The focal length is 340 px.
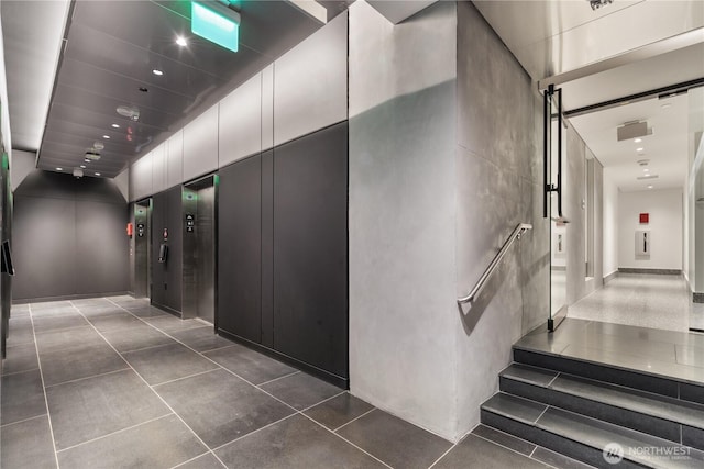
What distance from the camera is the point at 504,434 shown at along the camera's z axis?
2.68m

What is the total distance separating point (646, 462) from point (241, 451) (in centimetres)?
261

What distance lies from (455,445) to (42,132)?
8.88m

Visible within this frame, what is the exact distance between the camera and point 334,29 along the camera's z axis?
12.1ft

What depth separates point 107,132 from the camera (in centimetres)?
622

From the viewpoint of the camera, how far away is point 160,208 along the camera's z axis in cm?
788

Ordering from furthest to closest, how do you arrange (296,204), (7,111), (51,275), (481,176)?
(51,275) → (7,111) → (296,204) → (481,176)

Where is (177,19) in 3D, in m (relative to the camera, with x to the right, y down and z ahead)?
(-1.53, -1.89, 3.00)

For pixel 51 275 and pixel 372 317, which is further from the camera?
pixel 51 275

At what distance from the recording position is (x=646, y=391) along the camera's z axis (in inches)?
105

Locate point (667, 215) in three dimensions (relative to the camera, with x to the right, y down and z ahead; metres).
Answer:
(11.38, -0.68, 12.34)

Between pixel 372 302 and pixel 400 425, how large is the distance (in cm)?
103

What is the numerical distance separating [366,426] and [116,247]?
34.3ft

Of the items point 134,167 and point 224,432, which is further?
point 134,167

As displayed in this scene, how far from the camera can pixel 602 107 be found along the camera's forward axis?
4.93 meters

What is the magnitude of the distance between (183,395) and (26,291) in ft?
28.7

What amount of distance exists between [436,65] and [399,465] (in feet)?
9.70

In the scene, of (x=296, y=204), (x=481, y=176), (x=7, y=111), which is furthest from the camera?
(x=7, y=111)

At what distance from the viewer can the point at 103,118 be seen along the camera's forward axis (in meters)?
5.46

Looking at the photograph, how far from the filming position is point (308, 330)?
153 inches

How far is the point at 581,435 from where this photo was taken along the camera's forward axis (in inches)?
93.7

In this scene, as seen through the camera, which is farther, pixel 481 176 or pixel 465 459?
pixel 481 176

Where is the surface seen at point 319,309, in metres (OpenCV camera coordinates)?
(-0.36, 0.82, 3.77)
